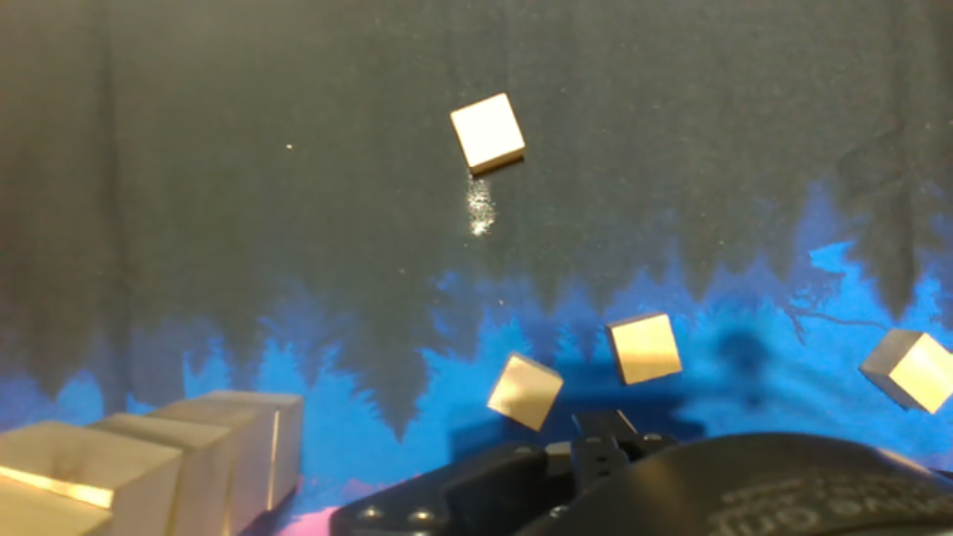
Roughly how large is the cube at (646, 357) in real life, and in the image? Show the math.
Actual span ≈ 3.3 cm
Edge pixels: (636, 317), (652, 379)
Span in the image = √((652 − 636)² + (379 − 317)²) = 64 px
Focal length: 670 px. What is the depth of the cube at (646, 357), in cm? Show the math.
Distance = focal length × actual span / span in the image = 670 × 3.3 / 64 = 34.5 cm
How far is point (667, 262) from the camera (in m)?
0.375
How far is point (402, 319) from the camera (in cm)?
37.7
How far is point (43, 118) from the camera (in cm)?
38.2
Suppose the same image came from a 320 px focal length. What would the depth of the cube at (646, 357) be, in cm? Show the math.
Distance = focal length × actual span / span in the image = 320 × 3.3 / 64 = 16.5 cm
